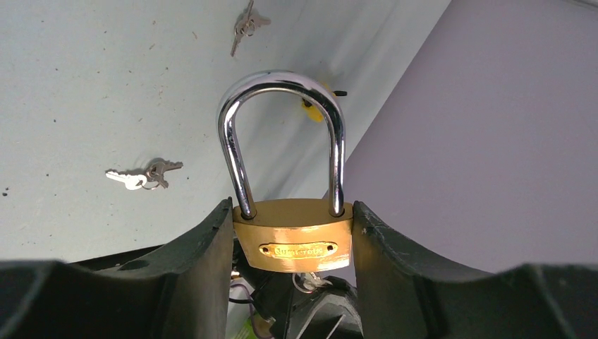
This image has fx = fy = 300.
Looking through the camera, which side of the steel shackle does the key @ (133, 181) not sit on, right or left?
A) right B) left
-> A
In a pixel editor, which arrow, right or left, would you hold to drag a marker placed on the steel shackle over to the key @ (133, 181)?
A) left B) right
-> A
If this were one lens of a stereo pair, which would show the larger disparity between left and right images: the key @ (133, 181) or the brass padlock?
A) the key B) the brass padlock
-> B
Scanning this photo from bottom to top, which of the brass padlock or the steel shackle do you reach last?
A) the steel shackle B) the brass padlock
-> A
